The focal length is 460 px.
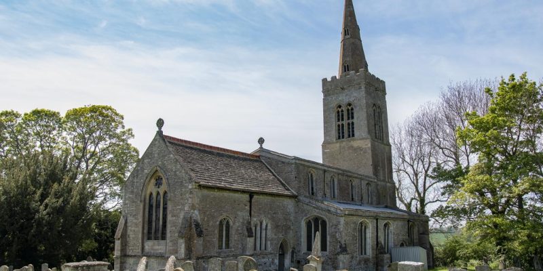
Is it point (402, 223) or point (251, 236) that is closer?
point (251, 236)

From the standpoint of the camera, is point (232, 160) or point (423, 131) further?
point (423, 131)

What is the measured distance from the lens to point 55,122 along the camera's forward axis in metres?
34.9

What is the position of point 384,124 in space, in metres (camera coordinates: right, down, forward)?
(9.76, -0.91, 39.34)

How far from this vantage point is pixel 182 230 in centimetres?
1989

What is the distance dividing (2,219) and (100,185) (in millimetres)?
11548

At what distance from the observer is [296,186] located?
27.0 meters

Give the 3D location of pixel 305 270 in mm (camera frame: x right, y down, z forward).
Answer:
(1167, 4610, 15508)

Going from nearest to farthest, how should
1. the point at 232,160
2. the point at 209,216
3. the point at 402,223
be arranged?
the point at 209,216 → the point at 232,160 → the point at 402,223

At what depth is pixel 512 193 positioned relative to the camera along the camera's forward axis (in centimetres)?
2195

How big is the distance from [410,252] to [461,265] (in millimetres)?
4664

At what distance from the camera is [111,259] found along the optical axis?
32.6m

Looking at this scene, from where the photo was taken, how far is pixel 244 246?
22.4m

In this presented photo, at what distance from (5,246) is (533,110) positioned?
91.7 feet

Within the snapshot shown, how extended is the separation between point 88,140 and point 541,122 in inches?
1207

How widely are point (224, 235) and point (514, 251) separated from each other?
14973 mm

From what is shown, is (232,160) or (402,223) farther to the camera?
(402,223)

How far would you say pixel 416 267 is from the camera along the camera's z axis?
35.7 feet

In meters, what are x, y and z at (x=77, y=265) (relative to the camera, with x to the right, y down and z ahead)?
(-5.37, 3.61, 12.58)

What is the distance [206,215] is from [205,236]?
0.91 metres

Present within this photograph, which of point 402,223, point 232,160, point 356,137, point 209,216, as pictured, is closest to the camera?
point 209,216

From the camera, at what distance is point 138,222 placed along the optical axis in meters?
22.5

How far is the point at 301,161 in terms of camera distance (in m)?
28.1
